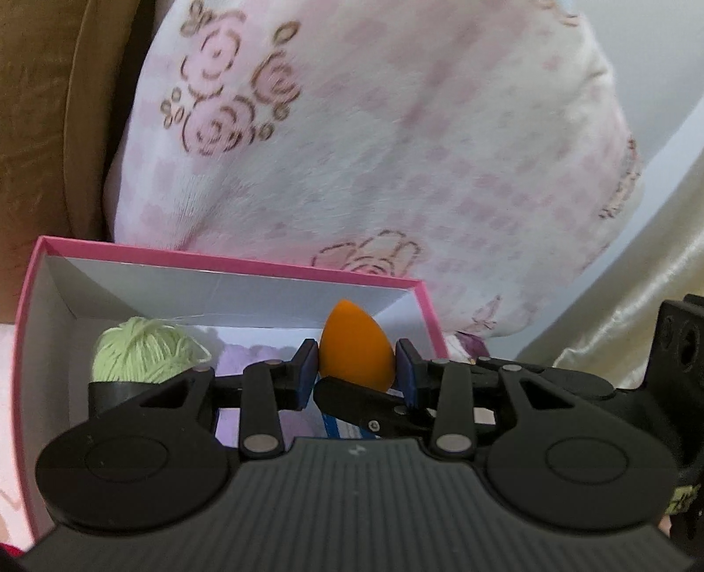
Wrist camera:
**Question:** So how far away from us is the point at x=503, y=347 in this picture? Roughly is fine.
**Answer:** I'd say 85 centimetres.

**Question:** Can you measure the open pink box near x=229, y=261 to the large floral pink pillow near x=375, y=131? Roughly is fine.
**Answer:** I'd say 11 centimetres.

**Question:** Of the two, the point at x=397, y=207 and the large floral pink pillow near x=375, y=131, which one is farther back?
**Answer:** The point at x=397, y=207 is more distant.

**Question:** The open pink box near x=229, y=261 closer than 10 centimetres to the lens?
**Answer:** No.

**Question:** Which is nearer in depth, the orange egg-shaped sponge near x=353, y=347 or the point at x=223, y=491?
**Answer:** The nearer one is the point at x=223, y=491.

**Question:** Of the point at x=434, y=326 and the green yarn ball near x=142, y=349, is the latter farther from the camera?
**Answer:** No.

